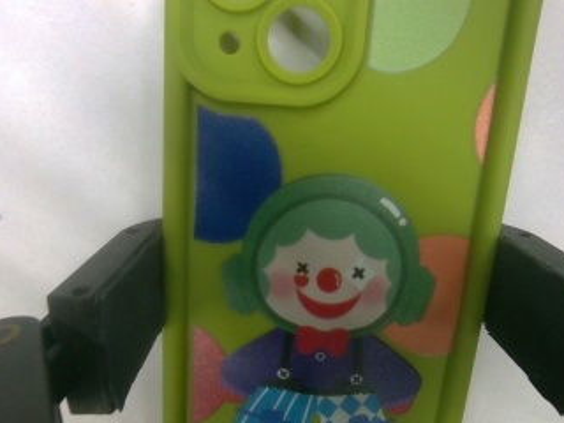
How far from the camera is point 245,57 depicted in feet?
0.23

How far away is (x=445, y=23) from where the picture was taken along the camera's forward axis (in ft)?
0.22

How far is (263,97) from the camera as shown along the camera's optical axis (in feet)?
0.23

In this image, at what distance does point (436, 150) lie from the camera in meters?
0.07

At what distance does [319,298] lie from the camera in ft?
0.26

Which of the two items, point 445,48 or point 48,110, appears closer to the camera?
point 445,48

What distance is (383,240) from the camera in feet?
0.25

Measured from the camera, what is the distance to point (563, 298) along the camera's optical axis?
63 millimetres

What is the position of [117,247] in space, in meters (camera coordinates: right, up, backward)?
(-0.032, -0.007, -0.074)

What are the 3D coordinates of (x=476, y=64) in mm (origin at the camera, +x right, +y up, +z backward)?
(36, 27, -69)

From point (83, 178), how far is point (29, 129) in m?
0.02

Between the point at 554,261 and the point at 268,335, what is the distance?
0.184 feet

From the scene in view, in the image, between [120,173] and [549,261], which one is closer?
[549,261]

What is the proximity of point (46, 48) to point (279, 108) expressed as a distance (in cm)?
6.2

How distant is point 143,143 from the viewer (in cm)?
9.5

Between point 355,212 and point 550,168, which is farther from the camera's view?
point 550,168

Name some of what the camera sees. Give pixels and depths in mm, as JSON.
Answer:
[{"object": "phone case", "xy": [335, 212], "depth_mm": 74}]

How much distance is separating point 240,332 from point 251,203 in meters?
0.03
